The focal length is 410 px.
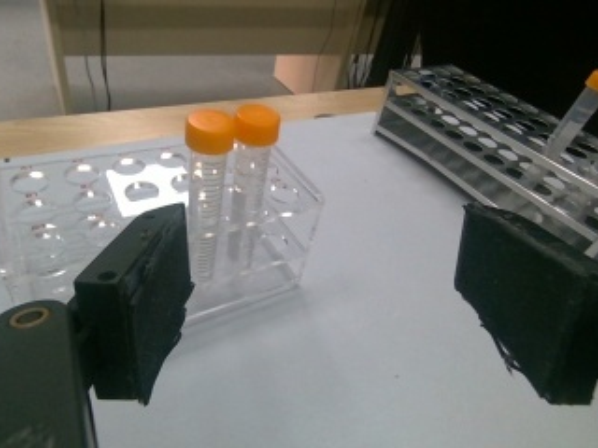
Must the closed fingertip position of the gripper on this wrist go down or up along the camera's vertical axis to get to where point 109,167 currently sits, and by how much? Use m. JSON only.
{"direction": "up", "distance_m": 0.033}

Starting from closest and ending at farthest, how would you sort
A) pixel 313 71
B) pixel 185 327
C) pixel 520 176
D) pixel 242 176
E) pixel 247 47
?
pixel 242 176 < pixel 185 327 < pixel 520 176 < pixel 247 47 < pixel 313 71

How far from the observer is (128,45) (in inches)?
52.87

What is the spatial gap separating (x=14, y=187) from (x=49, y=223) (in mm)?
31

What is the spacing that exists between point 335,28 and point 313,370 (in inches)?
66.56

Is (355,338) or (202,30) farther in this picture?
(202,30)

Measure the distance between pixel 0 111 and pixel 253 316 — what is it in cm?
183.9

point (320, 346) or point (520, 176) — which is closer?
point (320, 346)

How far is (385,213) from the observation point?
354 mm

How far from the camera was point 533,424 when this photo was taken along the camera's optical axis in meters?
0.23

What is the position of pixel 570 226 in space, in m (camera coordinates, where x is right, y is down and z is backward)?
(0.211, 0.002, -0.323)

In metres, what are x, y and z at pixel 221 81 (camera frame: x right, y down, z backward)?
(-0.426, -0.783, -2.202)

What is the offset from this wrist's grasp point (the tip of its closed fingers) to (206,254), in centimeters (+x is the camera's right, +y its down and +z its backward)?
(-5.4, 1.4, -9.9)

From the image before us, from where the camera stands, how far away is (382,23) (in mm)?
1722

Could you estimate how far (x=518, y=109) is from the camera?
39.7 cm

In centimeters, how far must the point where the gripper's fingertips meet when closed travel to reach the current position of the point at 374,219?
24.0

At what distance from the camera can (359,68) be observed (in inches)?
71.79

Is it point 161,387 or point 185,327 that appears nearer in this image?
point 161,387

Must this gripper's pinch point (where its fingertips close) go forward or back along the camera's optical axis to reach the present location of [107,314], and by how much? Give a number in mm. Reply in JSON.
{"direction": "back", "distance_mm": 47}

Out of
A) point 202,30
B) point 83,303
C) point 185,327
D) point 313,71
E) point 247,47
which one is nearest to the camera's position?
point 83,303

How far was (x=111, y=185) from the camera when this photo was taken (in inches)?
8.04

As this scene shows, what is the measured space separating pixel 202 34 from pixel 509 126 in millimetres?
1353

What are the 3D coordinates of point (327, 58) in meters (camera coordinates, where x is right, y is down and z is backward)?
(0.122, -0.711, -1.747)

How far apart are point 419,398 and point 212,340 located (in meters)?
0.12

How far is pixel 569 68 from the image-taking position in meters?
1.01

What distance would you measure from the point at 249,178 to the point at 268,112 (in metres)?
0.03

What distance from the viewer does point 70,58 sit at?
1329mm
